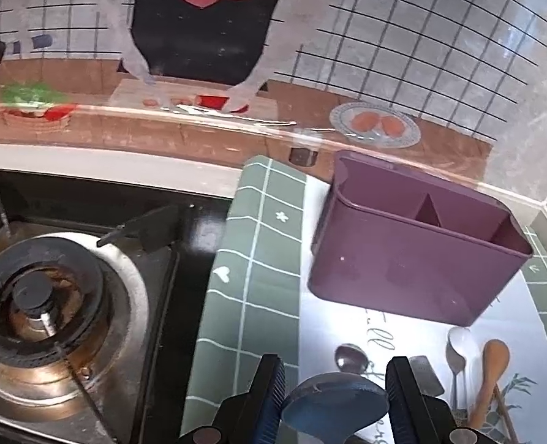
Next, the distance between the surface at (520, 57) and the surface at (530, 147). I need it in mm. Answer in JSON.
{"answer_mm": 140}

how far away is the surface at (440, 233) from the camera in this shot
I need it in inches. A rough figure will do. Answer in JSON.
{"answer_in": 11}

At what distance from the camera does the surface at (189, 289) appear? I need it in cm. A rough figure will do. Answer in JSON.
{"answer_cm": 31}

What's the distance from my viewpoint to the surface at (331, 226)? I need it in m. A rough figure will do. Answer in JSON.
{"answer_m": 0.29}

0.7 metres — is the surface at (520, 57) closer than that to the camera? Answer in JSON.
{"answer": true}

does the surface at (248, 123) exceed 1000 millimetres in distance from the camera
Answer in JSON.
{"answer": false}

